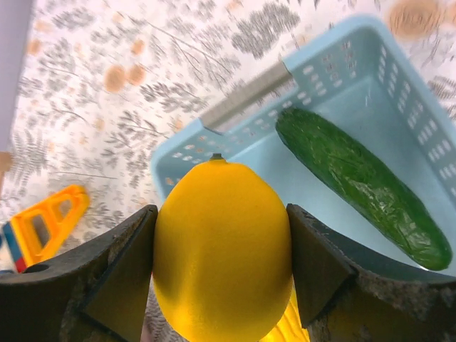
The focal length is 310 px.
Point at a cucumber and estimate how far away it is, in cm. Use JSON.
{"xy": [333, 154], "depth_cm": 24.2}
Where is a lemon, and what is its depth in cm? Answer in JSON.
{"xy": [221, 272], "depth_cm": 11.1}
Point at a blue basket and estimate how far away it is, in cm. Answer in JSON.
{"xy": [360, 87], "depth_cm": 27.7}
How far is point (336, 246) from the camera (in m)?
0.092
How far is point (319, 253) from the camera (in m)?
0.097
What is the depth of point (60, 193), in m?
0.437
